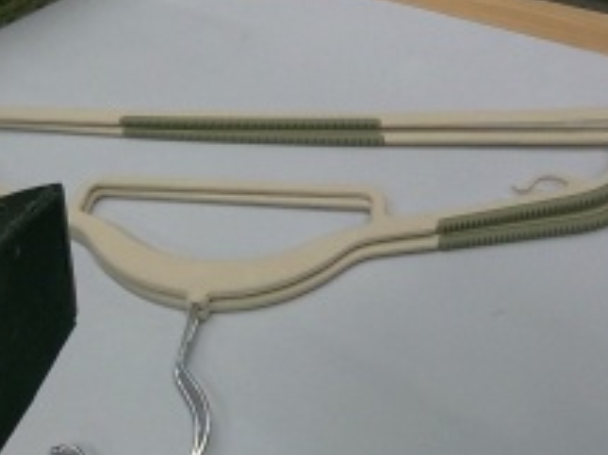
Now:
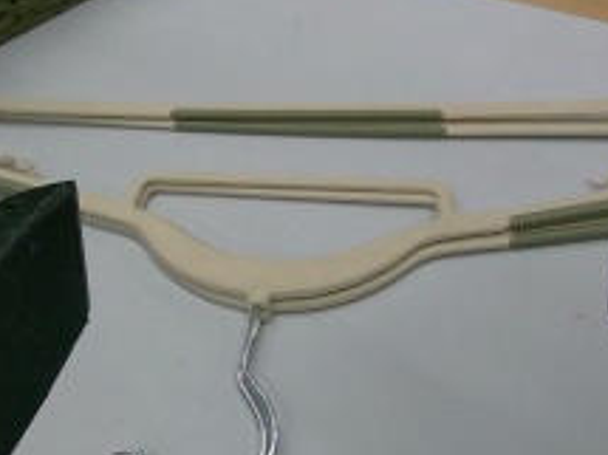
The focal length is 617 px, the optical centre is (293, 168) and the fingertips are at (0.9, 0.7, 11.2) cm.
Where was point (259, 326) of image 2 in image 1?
[197, 324]
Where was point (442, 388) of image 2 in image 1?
[371, 380]
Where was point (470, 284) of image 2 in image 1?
[401, 282]
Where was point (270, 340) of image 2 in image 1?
[207, 337]
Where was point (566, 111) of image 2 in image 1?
[495, 121]
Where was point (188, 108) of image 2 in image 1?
[136, 115]
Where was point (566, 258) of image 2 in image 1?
[493, 258]
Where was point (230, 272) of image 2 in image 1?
[171, 273]
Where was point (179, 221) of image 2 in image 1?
[123, 224]
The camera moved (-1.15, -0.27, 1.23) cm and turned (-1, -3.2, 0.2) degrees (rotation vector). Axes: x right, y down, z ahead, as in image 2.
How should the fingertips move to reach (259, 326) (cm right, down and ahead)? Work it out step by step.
Match in image 1: (197, 324)
Lens distortion: small
With the camera's turn undone = (197, 324) rotated by (1, 3.2, -0.2) degrees = (233, 312)
Disparity in x = 233 - 259 = -26 px
Pixels from centre = 233 - 293 = -60 px
Depth = (focal length · move right - pixels from centre · move ahead) / disparity = (617 · (-1.15) - (-60) · 1.23) / (-26) = (-709.55 - (-73.8)) / (-26) = -635.75 / (-26) = 24.5 cm
Right of the camera = (x - centre x) · depth / focal length = (259 - 293) · 24.5 / 617 = -1.4 cm
Down from the camera = (y - centre y) · depth / focal length = (326 - 168) · 24.5 / 617 = 6.3 cm
Offset = (right, down, depth) - fingertips = (-1.4, 6.3, 24.5) - (0.9, 0.7, 11.2) = (-2.3, 5.6, 13.3) cm
Is that point where the fingertips would close? no
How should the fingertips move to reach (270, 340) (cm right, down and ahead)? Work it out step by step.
Match in image 1: (207, 337)
Lens distortion: small
With the camera's turn undone = (207, 337) rotated by (1, 3.2, -0.2) degrees = (243, 325)
Disparity in x = 243 - 270 = -27 px
Pixels from centre = 243 - 293 = -50 px
Depth = (focal length · move right - pixels from centre · move ahead) / disparity = (617 · (-1.15) - (-50) · 1.23) / (-27) = (-709.55 - (-61.5)) / (-27) = -648.05 / (-27) = 24.0 cm
Right of the camera = (x - centre x) · depth / focal length = (270 - 293) · 24.0 / 617 = -0.9 cm
Down from the camera = (y - centre y) · depth / focal length = (340 - 168) · 24.0 / 617 = 6.7 cm
Offset = (right, down, depth) - fingertips = (-0.9, 6.7, 24.0) - (0.9, 0.7, 11.2) = (-1.8, 6.0, 12.8) cm
Is that point where the fingertips would close? no
